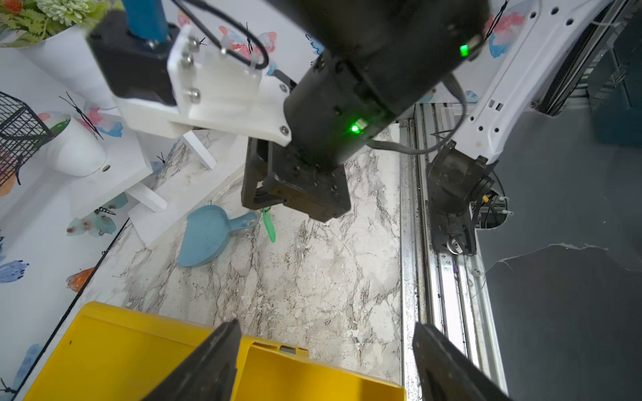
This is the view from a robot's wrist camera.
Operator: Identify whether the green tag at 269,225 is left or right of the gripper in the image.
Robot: left
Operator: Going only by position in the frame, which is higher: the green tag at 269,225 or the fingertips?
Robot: The green tag at 269,225.
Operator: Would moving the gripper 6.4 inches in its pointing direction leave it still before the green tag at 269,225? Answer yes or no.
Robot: Yes.
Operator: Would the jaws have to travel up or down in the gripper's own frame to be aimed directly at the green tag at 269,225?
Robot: Down.
